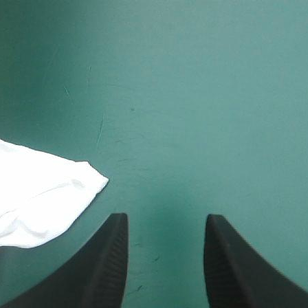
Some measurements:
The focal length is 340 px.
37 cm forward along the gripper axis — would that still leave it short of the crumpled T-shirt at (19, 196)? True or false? False
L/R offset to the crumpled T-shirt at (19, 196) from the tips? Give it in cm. From here, 14.7 cm left.
